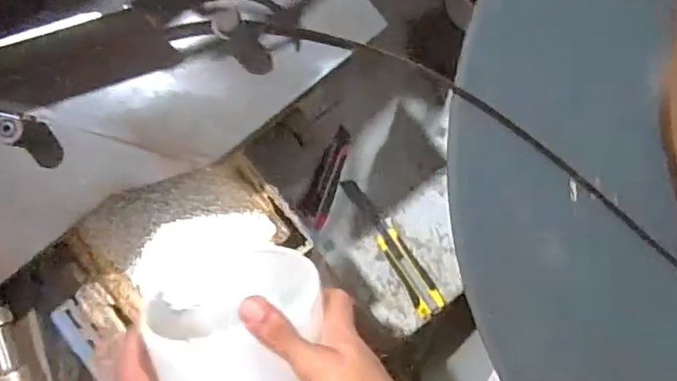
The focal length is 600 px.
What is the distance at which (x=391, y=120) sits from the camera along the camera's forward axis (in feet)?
2.729

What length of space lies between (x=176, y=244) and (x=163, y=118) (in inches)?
5.35

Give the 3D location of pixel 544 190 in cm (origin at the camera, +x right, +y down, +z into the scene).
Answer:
(17.8, 0.0, 51.9)

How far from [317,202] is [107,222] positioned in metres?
0.308

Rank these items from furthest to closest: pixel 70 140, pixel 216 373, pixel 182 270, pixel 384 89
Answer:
1. pixel 384 89
2. pixel 182 270
3. pixel 70 140
4. pixel 216 373

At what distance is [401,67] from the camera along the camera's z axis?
82.5 cm

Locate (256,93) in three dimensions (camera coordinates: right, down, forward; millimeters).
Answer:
(-71, -84, 513)

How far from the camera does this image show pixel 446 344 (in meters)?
0.824

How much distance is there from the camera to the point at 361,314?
2.706ft

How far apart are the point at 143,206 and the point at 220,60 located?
0.181 m

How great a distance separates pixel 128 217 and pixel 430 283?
0.423 meters

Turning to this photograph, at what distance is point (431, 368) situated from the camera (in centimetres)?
82.8

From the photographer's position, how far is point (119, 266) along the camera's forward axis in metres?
0.589

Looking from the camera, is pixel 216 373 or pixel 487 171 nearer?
pixel 216 373

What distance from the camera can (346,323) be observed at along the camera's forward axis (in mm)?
464

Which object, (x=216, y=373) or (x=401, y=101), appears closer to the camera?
(x=216, y=373)

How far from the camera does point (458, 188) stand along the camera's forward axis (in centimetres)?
51.4

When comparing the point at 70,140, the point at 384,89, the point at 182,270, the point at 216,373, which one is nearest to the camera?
the point at 216,373

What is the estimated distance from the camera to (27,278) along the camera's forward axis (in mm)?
546

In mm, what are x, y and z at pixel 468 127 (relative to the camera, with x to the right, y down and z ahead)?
(110, -53, 504)

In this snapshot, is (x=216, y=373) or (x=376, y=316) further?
(x=376, y=316)

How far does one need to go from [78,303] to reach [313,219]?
336mm

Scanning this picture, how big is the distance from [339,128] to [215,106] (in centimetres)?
32.4
